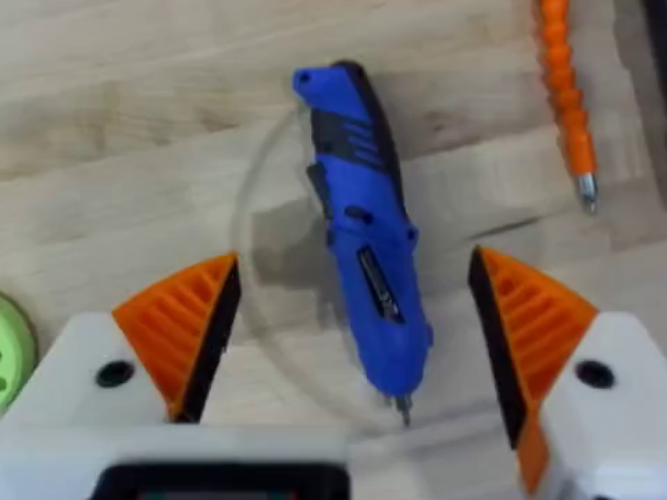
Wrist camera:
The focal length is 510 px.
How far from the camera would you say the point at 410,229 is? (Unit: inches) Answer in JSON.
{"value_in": 12.3}
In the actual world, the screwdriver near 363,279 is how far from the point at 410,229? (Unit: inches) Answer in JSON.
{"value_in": 1.7}
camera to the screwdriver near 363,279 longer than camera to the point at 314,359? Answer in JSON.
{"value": false}
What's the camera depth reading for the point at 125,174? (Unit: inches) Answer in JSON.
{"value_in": 13.2}
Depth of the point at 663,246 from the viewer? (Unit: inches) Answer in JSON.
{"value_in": 13.6}
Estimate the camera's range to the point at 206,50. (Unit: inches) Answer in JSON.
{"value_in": 12.9}
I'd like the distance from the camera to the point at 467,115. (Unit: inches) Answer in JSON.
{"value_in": 13.1}
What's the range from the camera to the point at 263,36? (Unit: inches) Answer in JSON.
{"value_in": 12.8}
